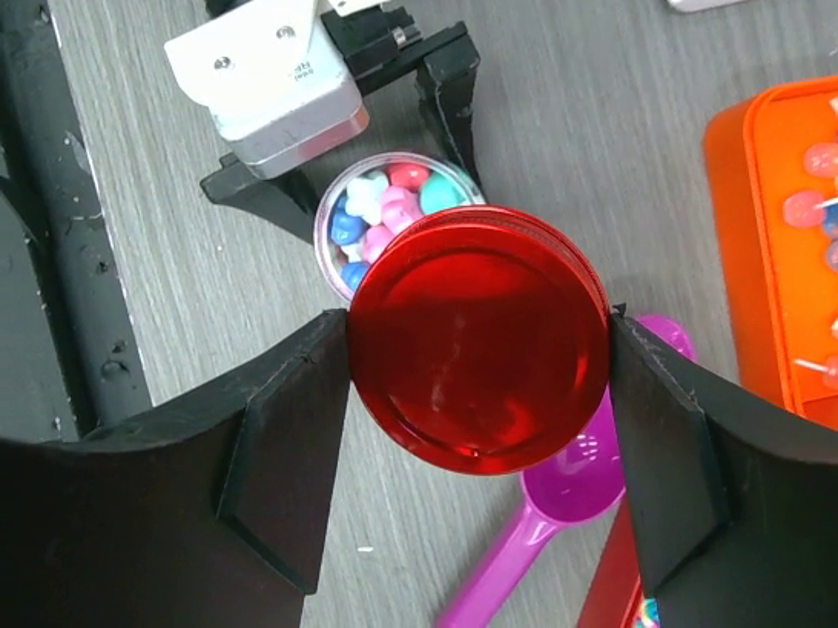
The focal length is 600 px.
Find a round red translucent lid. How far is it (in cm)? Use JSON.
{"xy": [479, 347], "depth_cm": 13.7}
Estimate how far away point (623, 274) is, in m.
0.355
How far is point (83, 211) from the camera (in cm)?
34.6
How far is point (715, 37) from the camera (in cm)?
35.4
